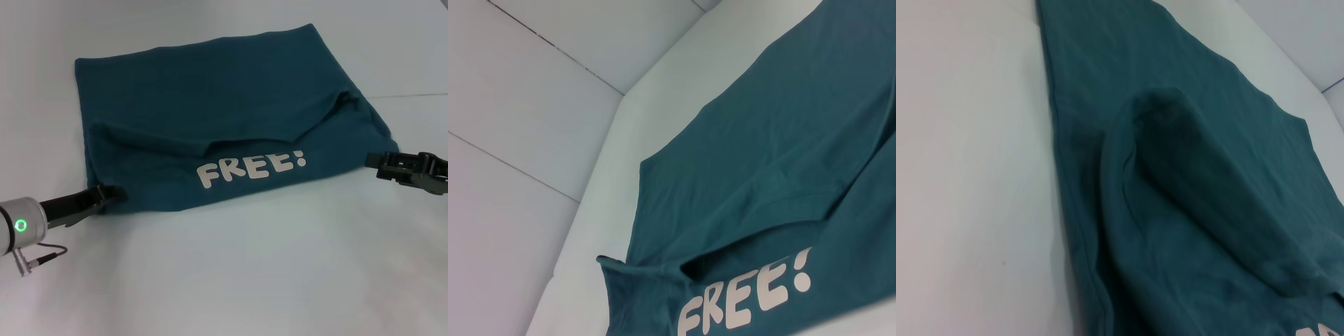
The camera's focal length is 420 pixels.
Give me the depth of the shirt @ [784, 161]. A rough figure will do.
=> 442 millimetres.
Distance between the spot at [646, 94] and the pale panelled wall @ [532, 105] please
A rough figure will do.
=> 280 millimetres or so.
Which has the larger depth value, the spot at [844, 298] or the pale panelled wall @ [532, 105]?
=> The pale panelled wall @ [532, 105] is further.
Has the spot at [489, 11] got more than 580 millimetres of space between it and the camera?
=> yes
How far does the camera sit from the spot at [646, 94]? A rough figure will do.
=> That's 1057 millimetres.
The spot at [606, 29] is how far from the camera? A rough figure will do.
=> I'd estimate 1067 millimetres.
